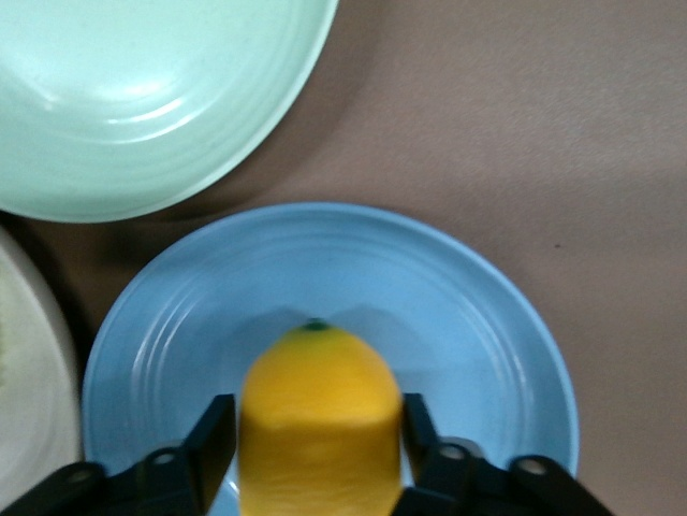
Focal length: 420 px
What's nearer the camera in this picture, the surface at [375, 399] or the surface at [141, 414]?
surface at [375, 399]
How far back from the lens is the surface at [266, 55] (centimetres)? Just the number.
14.8
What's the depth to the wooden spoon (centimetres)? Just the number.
No wooden spoon visible
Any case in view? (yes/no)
No
Find the lemon. Give the pixel, then the depth in centimetres.
[319, 413], 12.8 cm
